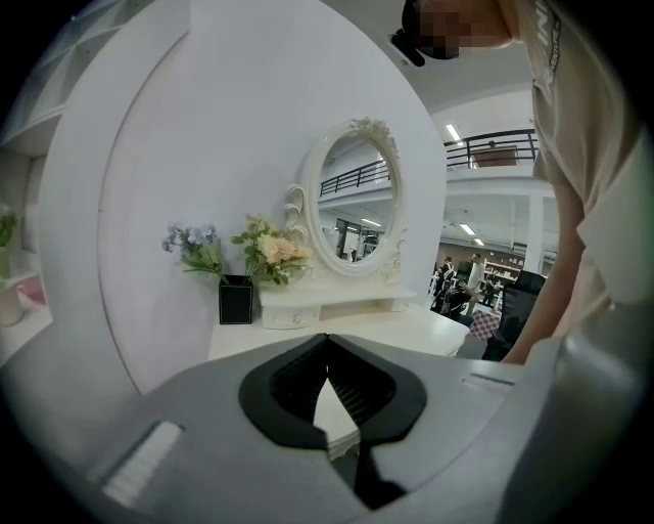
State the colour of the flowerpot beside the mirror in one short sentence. The flowerpot is black.
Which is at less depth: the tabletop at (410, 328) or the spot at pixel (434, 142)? Closer: the tabletop at (410, 328)
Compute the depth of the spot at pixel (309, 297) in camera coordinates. Close to 46.3 centimetres.
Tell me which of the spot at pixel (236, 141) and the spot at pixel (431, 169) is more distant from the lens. The spot at pixel (431, 169) is deeper.
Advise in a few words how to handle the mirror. Gently, by its frame, avoiding the glass.
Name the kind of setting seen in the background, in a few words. A large indoor space with a railed upper level.
